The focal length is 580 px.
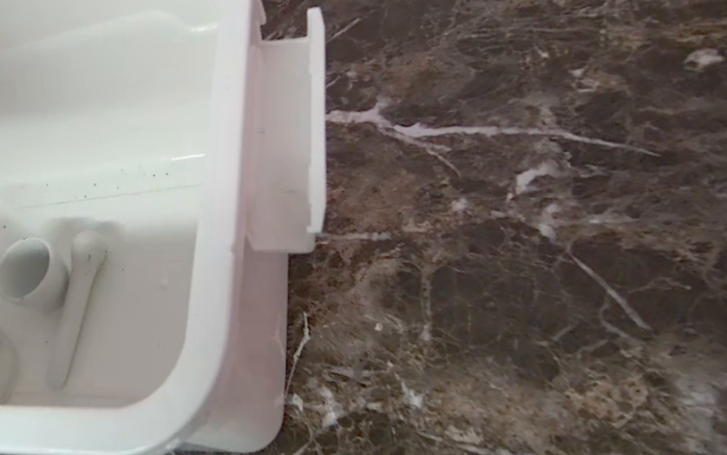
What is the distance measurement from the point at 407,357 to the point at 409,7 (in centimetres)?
23.1

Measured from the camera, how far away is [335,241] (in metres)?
0.36

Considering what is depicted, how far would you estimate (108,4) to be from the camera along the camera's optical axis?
0.948 ft

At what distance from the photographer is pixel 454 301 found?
34.2 centimetres

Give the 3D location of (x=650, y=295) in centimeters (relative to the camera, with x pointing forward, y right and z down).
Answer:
(33.4, 12.6, 2.9)

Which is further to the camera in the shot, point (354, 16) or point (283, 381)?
point (354, 16)

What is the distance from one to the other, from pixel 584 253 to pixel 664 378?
0.06 m

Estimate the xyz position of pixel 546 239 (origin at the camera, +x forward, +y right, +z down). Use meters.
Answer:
(0.351, 0.087, 0.005)

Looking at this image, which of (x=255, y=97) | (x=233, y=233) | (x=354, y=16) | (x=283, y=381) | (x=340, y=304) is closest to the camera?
(x=233, y=233)

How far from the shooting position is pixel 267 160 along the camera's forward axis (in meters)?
0.22

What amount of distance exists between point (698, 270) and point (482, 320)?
0.10m

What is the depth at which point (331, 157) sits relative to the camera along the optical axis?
15.31 inches

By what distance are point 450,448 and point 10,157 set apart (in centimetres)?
34.1

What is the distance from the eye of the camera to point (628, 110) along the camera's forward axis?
0.38m

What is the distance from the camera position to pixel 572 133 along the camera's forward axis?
14.78 inches

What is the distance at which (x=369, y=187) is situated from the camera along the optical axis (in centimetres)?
37.7

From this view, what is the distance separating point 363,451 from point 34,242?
23.4 centimetres

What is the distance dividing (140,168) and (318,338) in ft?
0.58

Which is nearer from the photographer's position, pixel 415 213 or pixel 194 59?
pixel 194 59

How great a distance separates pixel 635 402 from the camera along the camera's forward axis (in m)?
0.31

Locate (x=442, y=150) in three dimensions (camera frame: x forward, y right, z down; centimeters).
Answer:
(38.1, 4.2, -4.3)

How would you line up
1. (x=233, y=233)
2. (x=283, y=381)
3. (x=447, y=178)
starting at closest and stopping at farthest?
(x=233, y=233)
(x=283, y=381)
(x=447, y=178)

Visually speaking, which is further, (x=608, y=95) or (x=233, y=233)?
(x=608, y=95)
